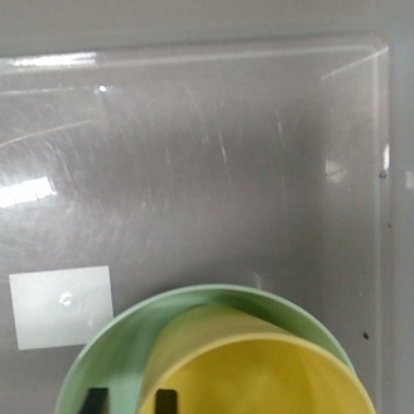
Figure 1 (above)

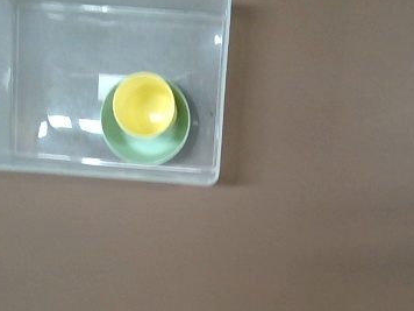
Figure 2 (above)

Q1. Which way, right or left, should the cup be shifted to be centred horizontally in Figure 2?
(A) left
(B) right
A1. B

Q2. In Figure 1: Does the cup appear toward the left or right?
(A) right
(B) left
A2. A

